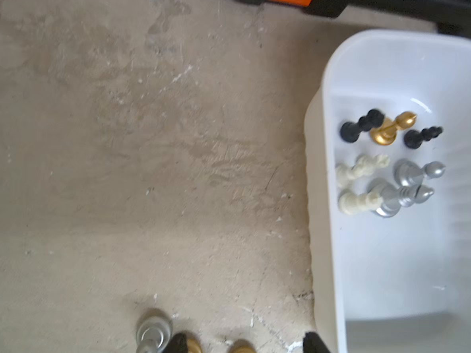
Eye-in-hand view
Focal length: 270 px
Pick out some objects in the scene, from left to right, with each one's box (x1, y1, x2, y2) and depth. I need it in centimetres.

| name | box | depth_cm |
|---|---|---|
| white chess piece | [335, 154, 390, 188] | 23.1 |
| white chess piece | [338, 190, 384, 215] | 23.0 |
| black chess piece | [340, 109, 385, 143] | 23.4 |
| gold chess piece | [370, 111, 417, 145] | 24.0 |
| silver chess piece | [370, 178, 434, 218] | 22.3 |
| silver chess piece | [394, 159, 446, 187] | 24.3 |
| black chess piece | [403, 126, 443, 149] | 24.8 |

